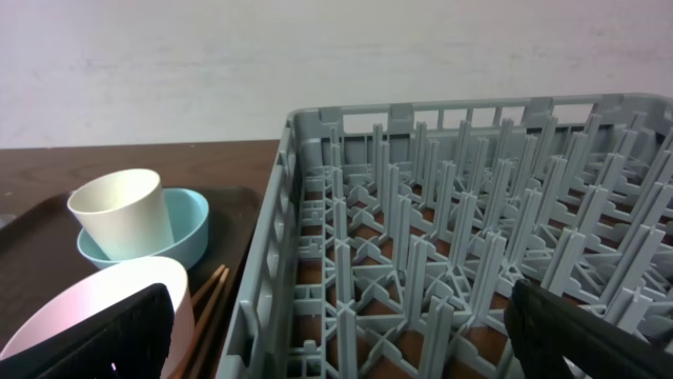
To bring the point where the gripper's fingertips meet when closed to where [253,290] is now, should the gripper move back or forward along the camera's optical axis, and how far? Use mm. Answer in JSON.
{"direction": "forward", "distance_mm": 92}

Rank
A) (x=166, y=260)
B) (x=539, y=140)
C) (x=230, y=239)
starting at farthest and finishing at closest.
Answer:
(x=539, y=140)
(x=230, y=239)
(x=166, y=260)

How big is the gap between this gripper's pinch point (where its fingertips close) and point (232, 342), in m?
0.091

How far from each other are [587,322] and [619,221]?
392mm

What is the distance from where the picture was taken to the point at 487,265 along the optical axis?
0.802 feet

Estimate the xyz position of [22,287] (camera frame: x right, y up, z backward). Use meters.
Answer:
(-0.304, -0.098, -0.331)

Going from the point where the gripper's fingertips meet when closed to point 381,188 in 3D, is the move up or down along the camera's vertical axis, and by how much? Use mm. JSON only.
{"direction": "up", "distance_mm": 34}

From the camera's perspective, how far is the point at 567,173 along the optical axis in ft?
1.293

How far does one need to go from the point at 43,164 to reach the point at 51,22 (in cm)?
22.7

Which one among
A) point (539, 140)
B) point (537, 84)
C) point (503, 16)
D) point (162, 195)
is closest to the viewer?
point (162, 195)

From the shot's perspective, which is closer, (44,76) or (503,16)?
(503,16)

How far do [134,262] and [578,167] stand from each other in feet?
1.593

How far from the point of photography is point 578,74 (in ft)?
1.734

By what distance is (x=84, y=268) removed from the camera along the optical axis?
0.350 metres

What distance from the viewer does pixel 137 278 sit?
27.8 cm

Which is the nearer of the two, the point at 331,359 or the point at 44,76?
the point at 331,359

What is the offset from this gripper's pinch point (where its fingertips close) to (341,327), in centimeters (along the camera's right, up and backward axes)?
(0.5, -5.0, -11.3)

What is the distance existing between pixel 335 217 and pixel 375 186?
9.4cm

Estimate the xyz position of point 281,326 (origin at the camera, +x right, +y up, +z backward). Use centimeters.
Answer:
(-3.6, -9.5, -23.4)

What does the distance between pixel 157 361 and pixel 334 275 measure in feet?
0.721

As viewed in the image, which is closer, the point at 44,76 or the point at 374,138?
the point at 374,138

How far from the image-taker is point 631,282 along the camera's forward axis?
26.1 centimetres

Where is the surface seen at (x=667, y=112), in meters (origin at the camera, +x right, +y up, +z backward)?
(0.385, 0.088, -0.391)

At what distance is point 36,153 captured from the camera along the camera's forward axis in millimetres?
611

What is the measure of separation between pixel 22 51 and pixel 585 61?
88.7cm

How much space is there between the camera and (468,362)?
0.233 metres

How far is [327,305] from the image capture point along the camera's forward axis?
0.897 ft
